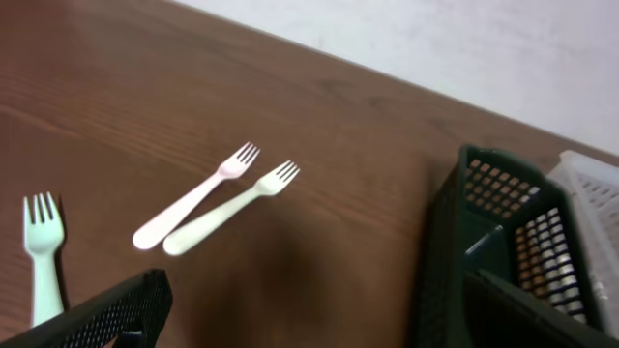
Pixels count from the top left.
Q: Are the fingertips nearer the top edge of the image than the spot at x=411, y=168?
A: no
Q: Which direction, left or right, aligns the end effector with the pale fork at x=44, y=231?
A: left
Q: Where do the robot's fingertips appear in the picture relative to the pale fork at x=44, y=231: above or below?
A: below
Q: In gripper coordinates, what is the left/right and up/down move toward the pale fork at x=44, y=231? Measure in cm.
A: left: 22.1 centimeters, down: 8.4 centimeters
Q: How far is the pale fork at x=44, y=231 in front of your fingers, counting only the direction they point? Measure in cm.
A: 13.9 centimeters
